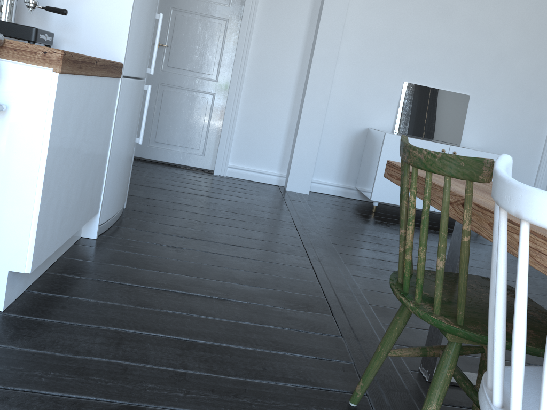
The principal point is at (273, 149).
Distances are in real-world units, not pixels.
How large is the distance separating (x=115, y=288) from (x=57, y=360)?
0.50 m

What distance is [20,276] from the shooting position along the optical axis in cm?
165

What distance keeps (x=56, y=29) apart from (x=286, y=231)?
182 cm

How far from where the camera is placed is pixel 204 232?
2.77 metres

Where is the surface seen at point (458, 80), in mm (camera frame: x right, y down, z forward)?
(1835, -683, 4677)

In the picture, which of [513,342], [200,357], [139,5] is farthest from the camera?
[139,5]

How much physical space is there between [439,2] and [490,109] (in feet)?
3.90

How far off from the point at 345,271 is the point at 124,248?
3.82 ft

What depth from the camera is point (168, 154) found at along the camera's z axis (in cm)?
461

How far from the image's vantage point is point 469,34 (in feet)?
15.2

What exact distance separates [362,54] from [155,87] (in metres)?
2.03

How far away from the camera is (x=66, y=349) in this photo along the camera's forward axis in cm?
142

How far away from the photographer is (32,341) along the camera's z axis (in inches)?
56.2

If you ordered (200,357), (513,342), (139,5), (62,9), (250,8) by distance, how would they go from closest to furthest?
(513,342), (200,357), (62,9), (139,5), (250,8)

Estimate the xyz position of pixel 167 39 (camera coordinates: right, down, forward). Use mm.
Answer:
(-1008, -1038, 4471)

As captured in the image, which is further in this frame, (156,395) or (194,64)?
(194,64)

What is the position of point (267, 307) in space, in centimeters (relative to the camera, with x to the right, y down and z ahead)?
(-2, 66, 196)

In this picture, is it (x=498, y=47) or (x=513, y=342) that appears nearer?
(x=513, y=342)

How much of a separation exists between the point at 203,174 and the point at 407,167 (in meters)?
3.44

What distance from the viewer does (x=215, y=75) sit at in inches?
179

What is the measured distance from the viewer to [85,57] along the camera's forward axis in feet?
5.51

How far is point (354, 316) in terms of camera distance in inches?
79.5

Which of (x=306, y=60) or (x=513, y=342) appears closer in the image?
(x=513, y=342)
